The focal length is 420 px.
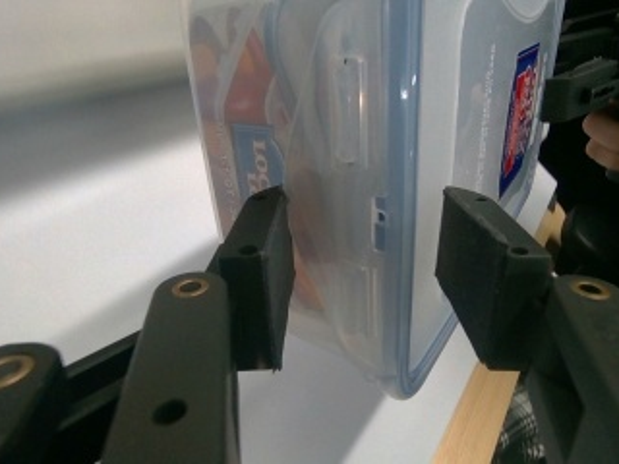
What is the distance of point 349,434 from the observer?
19.9 cm

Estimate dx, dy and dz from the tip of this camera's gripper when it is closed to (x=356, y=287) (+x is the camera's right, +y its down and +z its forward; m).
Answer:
(-0.004, 0.014, 0.013)

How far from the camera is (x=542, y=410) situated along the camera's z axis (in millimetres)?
74

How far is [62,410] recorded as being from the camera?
0.06 m

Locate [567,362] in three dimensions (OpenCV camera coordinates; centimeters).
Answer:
(4.1, 2.1, 6.3)

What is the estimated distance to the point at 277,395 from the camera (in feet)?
0.63

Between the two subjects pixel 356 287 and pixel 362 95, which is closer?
pixel 362 95

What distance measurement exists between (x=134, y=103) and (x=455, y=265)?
209 mm

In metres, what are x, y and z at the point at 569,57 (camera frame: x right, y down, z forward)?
(0.160, -0.108, 0.246)

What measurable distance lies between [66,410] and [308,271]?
0.08m

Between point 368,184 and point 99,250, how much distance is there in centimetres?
13.8

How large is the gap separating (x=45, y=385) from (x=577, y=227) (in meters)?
0.47

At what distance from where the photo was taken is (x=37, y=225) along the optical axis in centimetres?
18.2

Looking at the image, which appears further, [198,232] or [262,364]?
[198,232]

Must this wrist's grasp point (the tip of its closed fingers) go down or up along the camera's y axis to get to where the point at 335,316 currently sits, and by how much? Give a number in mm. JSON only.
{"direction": "down", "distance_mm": 26}

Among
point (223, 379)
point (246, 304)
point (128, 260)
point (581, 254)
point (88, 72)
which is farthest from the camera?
point (581, 254)

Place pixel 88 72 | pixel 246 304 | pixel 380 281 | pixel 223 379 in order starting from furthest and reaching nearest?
pixel 88 72 → pixel 380 281 → pixel 246 304 → pixel 223 379

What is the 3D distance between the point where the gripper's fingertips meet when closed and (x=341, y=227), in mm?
11

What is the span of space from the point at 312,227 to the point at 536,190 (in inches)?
16.55

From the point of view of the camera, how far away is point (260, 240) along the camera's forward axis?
3.45 inches

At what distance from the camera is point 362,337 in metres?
0.13

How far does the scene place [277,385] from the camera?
0.639 ft

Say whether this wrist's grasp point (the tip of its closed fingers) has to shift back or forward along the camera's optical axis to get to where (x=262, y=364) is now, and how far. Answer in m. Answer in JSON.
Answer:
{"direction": "back", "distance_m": 0.023}

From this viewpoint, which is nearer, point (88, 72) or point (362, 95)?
point (362, 95)

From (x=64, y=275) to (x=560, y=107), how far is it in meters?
0.24

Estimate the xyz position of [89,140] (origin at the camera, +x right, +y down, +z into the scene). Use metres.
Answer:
(-0.108, -0.045, 0.215)

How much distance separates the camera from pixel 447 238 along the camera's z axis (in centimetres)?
10.6
